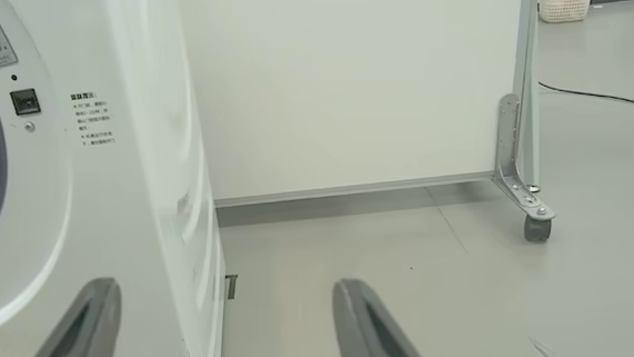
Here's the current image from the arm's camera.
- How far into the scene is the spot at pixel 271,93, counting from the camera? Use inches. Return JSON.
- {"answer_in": 41.8}
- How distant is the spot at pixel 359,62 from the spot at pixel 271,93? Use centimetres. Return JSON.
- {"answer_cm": 16.3}
